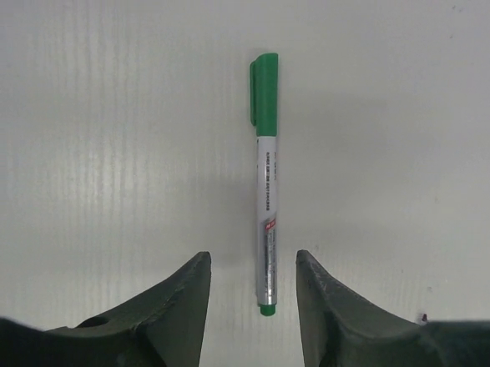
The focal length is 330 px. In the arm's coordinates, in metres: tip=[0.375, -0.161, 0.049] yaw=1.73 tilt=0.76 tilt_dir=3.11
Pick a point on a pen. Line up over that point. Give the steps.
Pen: pixel (264, 68)
Where the gripper would land: (244, 241)
Offset right in the picture ≈ 0.009 m
Offset up in the picture ≈ 0.091 m
Picture right, in the arm's axes = (cos(yaw), sin(yaw)) = (cos(1.73), sin(1.73)) = (-0.159, 0.987)
Picture up, in the arm's axes = (-sin(yaw), cos(yaw)) = (-0.987, -0.159)
Move = offset right × picture right + offset up × picture up = 0.009 × (-0.159, 0.987) + 0.091 × (-0.987, -0.159) = (-0.091, -0.006) m
Target = tip + move = (0.375, -0.161) + (-0.091, -0.006) = (0.284, -0.167) m
Distance to move = √((-0.091)² + (-0.006)²) = 0.091 m
Lined up before the move (within 0.02 m)? 0.091 ≥ 0.02, so no
